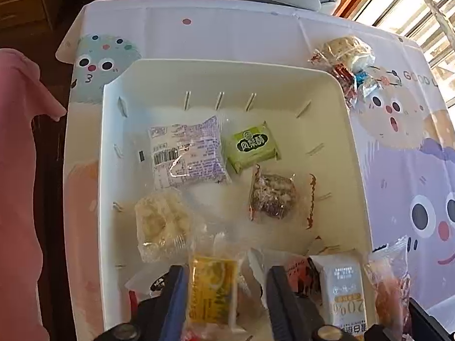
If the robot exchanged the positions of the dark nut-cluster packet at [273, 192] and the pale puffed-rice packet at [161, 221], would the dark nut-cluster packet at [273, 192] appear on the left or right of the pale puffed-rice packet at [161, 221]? left
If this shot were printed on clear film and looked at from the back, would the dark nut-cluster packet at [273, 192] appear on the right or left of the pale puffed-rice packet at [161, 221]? left
